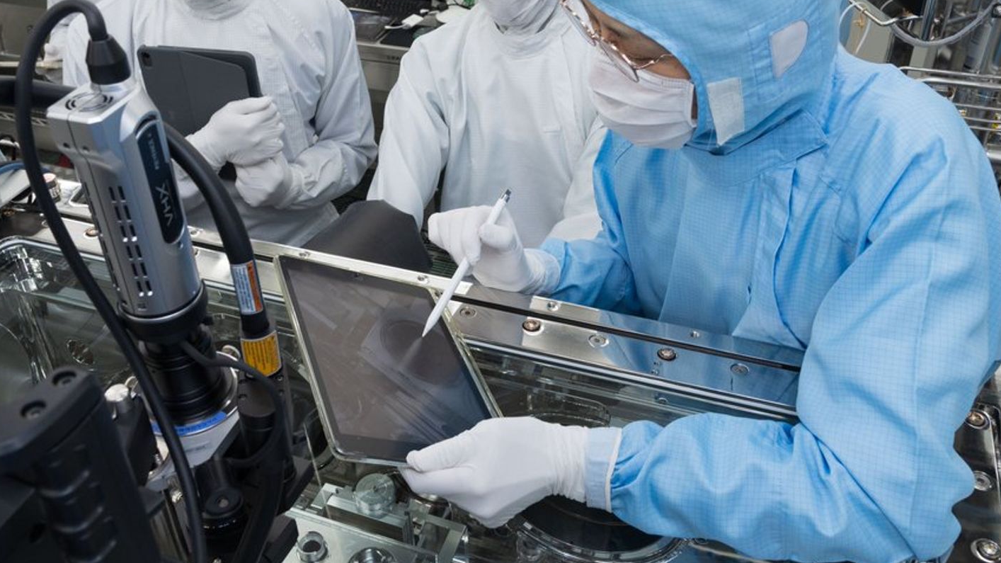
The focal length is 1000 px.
What does the white latex glove at (502, 467) measure across? Tell me briefly.
=> About 8.9 cm across.
Estimate the distance that separates the black tablet at (379, 363) and the white stylus pen at (461, 271). Tell me briefly.
=> Estimated: 14.3 cm.
Compute the real length of the white stylus pen at (461, 271). Tell me briefly.
=> around 17.4 cm
